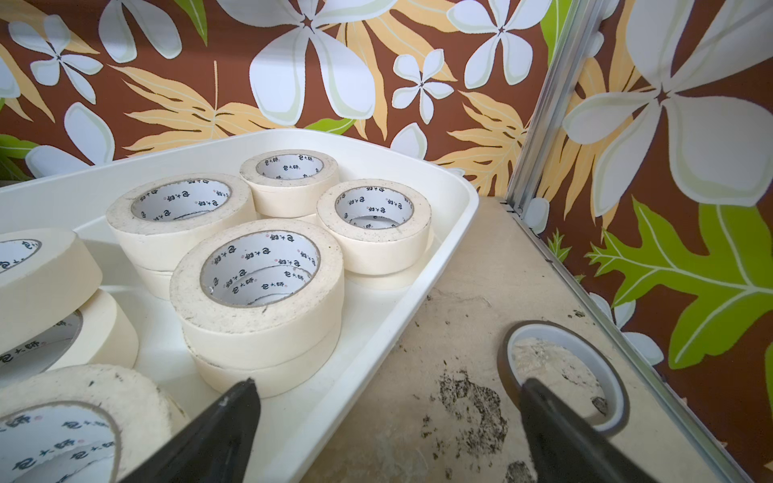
### Which way should the end effector shift to line up with the white label at [181, 200], left or right?
left

### If the end effector travels 10 centimetres straight along where it's pointed, does it stop short of the white label at [181, 200]?
yep

